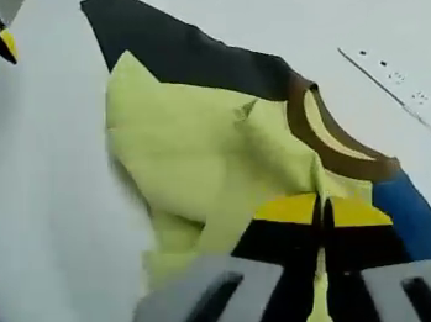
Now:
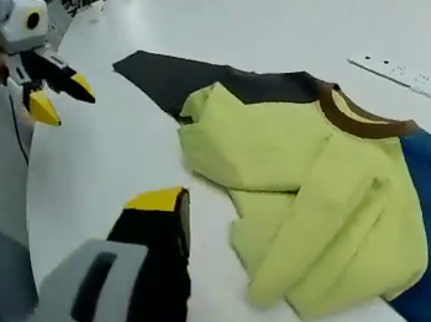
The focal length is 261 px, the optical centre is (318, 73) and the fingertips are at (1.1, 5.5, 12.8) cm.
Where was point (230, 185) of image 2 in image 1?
[150, 199]
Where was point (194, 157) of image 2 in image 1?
[116, 145]
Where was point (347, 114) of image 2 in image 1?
[316, 130]
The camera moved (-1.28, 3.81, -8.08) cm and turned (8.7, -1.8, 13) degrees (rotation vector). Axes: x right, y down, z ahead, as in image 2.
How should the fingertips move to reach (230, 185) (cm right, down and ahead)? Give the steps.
Same point in image 1: (150, 199)
Lens distortion: too large to triangulate
Depth by eye ≈ 21.5 cm
Right of the camera ≈ -8.1 cm
Down from the camera ≈ 10.3 cm
From the fingertips = (right, down, depth) − fingertips = (-8.1, 10.3, 21.5) − (1.1, 5.5, 12.8) = (-9.2, 4.8, 8.7) cm
Between the fingers? no
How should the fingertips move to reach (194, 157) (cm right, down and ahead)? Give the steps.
Same point in image 1: (116, 145)
Lens distortion: too large to triangulate
Depth by eye ≈ 22.8 cm
Right of the camera ≈ -12.2 cm
Down from the camera ≈ 8.3 cm
From the fingertips = (right, down, depth) − fingertips = (-12.2, 8.3, 22.8) − (1.1, 5.5, 12.8) = (-13.3, 2.8, 10.0) cm
Between the fingers? no
